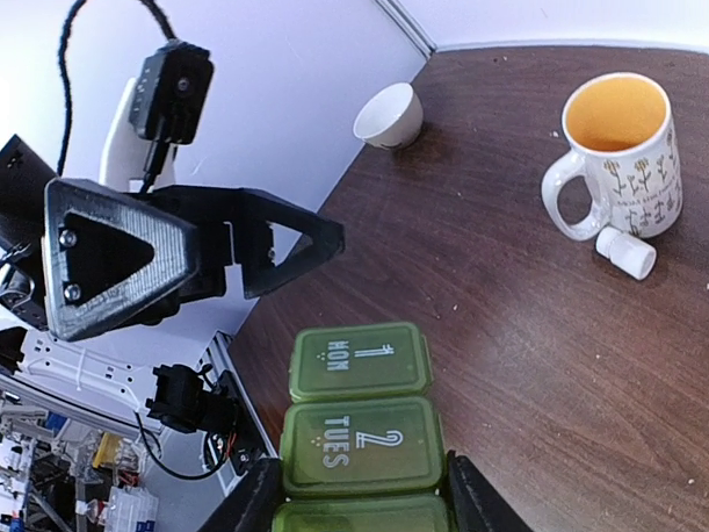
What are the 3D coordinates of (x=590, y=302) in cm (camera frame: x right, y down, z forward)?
(20.5, 3.2, 30.1)

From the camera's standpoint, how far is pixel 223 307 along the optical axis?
28.93 inches

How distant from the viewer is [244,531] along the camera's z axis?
0.199 ft

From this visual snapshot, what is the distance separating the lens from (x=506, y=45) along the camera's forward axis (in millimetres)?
548

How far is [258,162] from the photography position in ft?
2.186

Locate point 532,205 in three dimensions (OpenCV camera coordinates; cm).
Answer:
(19.0, -6.5, 39.0)

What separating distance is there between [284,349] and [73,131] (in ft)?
1.588

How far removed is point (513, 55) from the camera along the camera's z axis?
20.62 inches

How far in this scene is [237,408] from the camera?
0.564 meters

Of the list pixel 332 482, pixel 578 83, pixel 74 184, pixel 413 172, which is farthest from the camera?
pixel 413 172

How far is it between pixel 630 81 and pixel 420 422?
301mm

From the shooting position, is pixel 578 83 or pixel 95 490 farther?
pixel 95 490

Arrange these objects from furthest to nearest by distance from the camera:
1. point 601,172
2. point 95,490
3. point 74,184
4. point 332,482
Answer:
point 95,490, point 601,172, point 74,184, point 332,482

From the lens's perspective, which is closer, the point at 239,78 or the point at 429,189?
the point at 429,189

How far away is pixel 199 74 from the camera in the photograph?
0.180 metres

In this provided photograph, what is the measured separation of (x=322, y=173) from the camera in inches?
28.98

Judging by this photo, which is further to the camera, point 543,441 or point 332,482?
point 543,441

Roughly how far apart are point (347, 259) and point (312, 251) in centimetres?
37.0

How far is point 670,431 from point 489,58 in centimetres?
58.5

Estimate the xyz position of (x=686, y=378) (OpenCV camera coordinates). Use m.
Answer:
(0.249, 0.084, 0.214)

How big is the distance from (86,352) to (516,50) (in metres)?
0.772

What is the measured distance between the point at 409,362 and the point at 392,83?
74.9 cm

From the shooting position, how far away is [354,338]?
0.401ft
